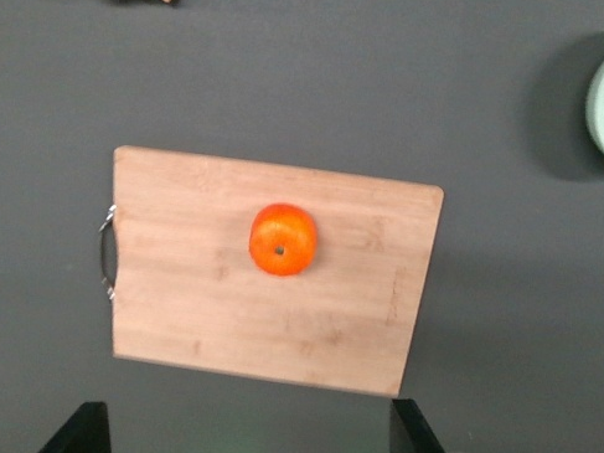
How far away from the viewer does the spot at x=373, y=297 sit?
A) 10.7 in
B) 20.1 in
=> B
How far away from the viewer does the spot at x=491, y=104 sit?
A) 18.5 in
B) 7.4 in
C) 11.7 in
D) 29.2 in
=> A
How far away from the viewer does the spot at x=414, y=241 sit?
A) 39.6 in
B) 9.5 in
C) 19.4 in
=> C
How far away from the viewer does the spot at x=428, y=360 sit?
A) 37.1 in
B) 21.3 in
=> B
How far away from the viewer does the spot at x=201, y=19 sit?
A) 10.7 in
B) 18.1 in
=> B
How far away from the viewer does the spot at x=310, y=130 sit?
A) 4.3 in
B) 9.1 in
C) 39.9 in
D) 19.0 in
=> D
